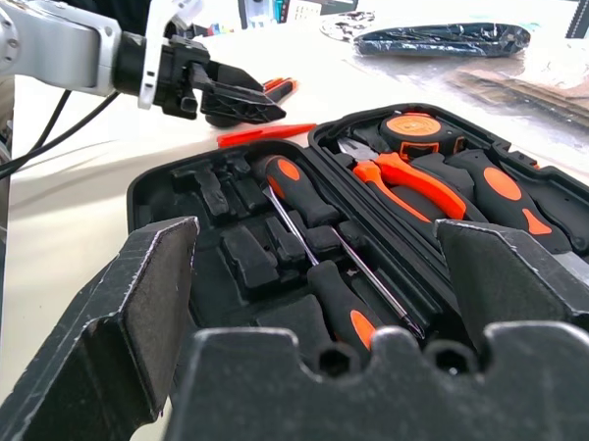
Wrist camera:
The distance from the camera to pixel 11,190 comes out to 34.5 cm.
The distance from the camera to pixel 231,209 is 27.6 cm.
In the real scene, pixel 11,190 and pixel 134,417 are separated by 36.9 cm, point to point.
Seen from the camera, pixel 17,333 lies at a depth of 22.6 cm.
In camera coordinates, pixel 542,181 has a depth of 27.1 cm.
The estimated depth of pixel 134,417 from the camera is 6.5 cm.
The actual distance between pixel 542,181 and pixel 235,171 is close to 22.5 cm.
From the viewpoint of this photo, pixel 297,315 is 19.6 cm away.
